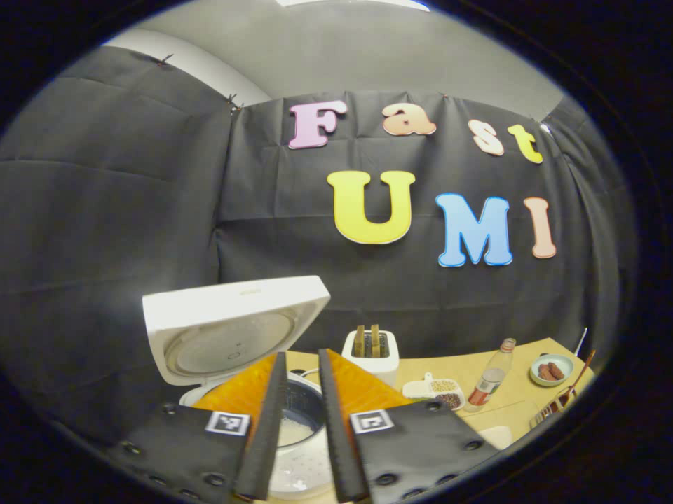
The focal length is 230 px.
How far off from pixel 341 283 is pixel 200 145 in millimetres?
982

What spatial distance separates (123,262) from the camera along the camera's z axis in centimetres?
49.2

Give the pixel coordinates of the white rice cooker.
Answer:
(234, 329)

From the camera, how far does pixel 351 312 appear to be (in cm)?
82.7

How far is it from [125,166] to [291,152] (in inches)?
28.63

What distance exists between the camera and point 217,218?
0.97m

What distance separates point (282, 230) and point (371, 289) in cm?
44.7

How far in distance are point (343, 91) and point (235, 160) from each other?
0.75 m

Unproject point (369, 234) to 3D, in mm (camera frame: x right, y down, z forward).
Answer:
(126, -72, 830)

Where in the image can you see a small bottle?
[491, 374]

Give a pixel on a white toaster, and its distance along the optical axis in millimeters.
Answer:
(371, 350), 524 millimeters

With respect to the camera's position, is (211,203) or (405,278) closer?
(405,278)

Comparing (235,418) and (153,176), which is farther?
(153,176)

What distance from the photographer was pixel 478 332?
710 millimetres

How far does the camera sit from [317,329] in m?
0.85

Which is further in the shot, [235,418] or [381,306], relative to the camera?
[381,306]

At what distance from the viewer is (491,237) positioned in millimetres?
736

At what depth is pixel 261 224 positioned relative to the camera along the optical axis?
917 mm

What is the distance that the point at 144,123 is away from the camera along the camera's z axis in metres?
0.49

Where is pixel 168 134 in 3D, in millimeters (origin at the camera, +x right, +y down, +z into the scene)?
(-687, -588, 629)
